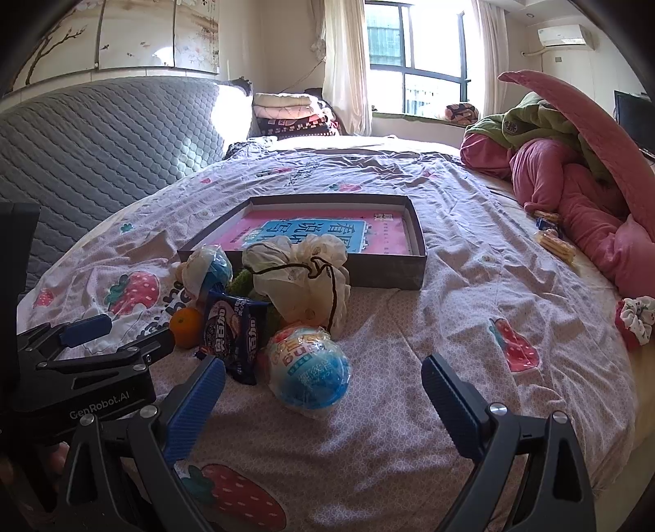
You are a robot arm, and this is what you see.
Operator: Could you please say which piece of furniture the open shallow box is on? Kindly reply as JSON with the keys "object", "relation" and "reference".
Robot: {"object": "open shallow box", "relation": "on", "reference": "bed"}
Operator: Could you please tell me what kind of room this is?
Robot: It is a bedroom with daylight coming in through a window.
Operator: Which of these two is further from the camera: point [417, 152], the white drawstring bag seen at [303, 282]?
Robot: point [417, 152]
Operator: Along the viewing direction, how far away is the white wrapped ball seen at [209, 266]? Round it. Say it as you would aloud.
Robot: twenty centimetres
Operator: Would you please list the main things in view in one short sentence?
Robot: There is a shallow box, a cream tied pouch, a dark blue packet, a small orange fruit, a blue and pink wrapped item, bedding, and black gripper arms.
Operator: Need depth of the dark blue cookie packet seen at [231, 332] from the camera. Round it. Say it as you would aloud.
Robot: eighteen centimetres
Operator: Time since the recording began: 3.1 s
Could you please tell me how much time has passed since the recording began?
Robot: 3.1 s
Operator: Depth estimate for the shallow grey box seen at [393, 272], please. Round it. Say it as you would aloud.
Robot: twenty-four centimetres
